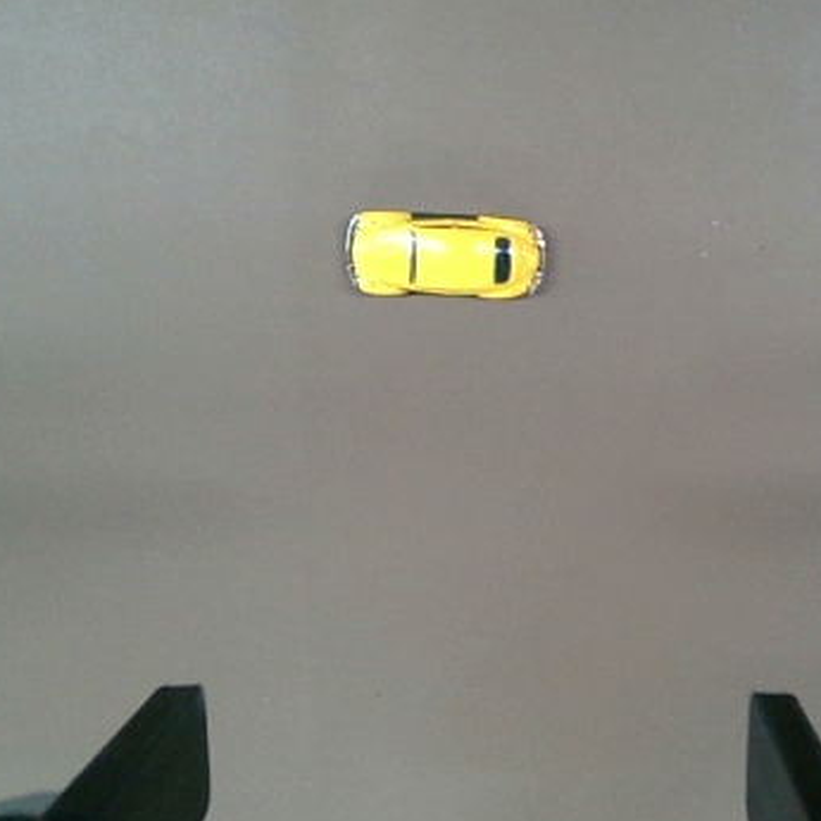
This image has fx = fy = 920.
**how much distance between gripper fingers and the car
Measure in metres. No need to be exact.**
0.37 m

